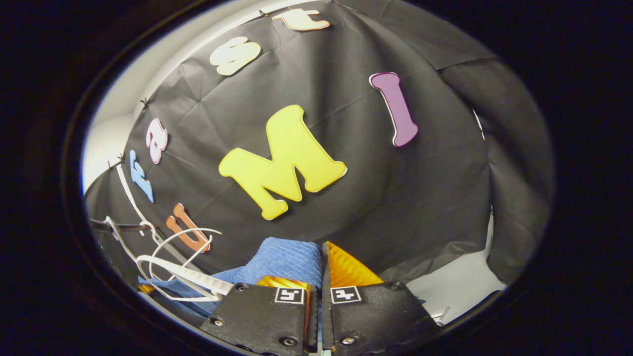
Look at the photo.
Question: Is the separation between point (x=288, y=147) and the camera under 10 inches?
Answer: Nope.

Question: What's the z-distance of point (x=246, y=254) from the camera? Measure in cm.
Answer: I'd say 62.8 centimetres.

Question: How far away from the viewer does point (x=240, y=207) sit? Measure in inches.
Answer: I'd say 21.6 inches.

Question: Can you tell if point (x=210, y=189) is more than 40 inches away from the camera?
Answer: Nope.

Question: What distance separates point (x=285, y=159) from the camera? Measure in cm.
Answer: 46.9 centimetres.

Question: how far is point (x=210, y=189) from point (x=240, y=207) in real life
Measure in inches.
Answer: approx 5.8 inches

